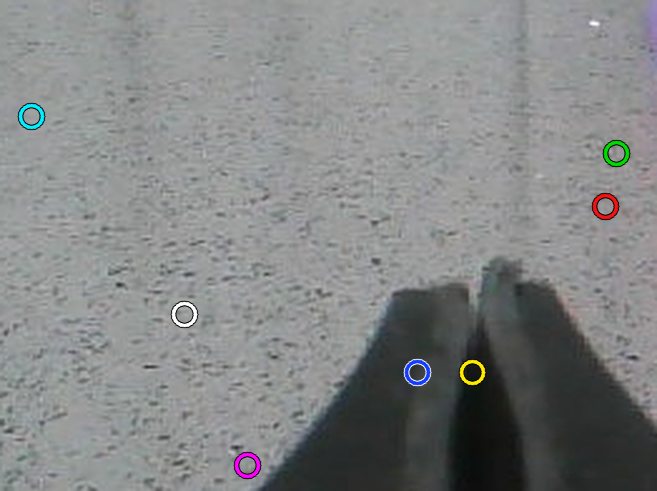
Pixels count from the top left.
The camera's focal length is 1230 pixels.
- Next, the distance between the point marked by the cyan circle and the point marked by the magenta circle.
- Roughly 0.221 m
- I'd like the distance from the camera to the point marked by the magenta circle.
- Roughly 0.272 m
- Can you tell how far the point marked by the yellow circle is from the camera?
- Roughly 0.111 m
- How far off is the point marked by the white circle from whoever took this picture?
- Roughly 0.327 m
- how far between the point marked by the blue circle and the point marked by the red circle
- Roughly 0.279 m
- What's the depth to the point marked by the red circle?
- Roughly 0.369 m
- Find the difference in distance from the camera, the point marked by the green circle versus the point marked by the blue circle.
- Roughly 0.301 m
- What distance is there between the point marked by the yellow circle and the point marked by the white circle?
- Roughly 0.222 m
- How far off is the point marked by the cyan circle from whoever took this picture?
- Roughly 0.452 m
